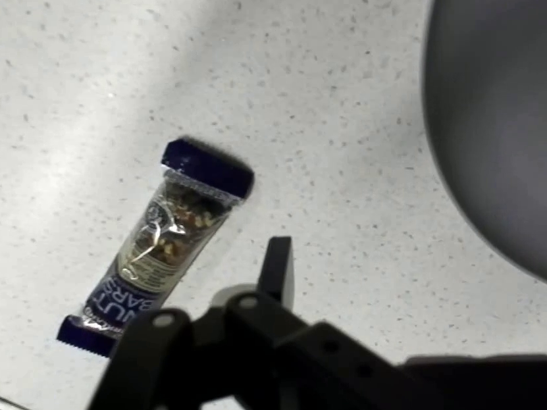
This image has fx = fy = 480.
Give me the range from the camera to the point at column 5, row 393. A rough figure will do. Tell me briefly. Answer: 15 inches from the camera.
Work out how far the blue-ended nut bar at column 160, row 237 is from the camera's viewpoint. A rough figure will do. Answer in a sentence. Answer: That's 11 inches.
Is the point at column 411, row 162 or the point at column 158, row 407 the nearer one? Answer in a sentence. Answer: Pretty sure it's the point at column 158, row 407.
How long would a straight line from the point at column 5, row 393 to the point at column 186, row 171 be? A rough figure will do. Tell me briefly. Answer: approx 10 inches
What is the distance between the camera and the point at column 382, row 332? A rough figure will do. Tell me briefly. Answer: Around 12 inches.
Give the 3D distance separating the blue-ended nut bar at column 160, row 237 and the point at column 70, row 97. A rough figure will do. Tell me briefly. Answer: About 3 inches, straight-line.
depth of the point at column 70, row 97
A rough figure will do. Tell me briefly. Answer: Looks like 10 inches.
